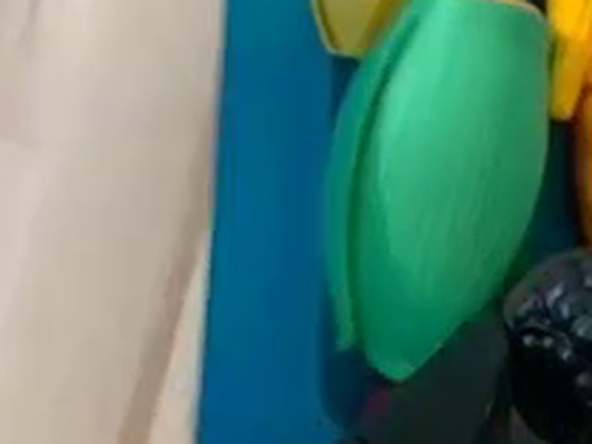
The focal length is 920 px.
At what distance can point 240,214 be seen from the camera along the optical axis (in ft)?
0.62

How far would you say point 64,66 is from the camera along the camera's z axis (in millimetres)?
266

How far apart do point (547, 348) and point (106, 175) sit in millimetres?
181

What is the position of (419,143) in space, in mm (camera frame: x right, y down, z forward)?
(27, -17, 198)

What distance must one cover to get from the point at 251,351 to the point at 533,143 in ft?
0.25

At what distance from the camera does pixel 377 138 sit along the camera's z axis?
201mm

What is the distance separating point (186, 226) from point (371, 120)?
7.2cm

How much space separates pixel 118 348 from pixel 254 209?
77 mm

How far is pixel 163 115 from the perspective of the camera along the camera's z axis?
25.9 cm

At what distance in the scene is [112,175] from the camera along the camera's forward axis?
0.26 m

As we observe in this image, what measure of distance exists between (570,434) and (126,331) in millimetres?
173

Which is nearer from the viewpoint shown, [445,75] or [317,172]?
[445,75]

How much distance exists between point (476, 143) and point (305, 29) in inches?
2.06

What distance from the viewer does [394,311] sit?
0.21 meters

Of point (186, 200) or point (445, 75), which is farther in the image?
point (186, 200)

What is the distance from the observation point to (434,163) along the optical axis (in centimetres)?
19.8

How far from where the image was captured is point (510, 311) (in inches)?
4.10

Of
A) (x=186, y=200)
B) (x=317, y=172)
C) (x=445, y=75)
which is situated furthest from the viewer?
(x=186, y=200)

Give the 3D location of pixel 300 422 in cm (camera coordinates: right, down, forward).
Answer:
(0.2, 4.4, 20.9)

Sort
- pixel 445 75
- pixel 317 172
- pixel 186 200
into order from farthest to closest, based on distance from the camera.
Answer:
pixel 186 200, pixel 317 172, pixel 445 75

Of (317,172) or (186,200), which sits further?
(186,200)

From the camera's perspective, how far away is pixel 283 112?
0.21 meters

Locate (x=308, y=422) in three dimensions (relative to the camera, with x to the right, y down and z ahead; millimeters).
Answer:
(4, 45, 213)
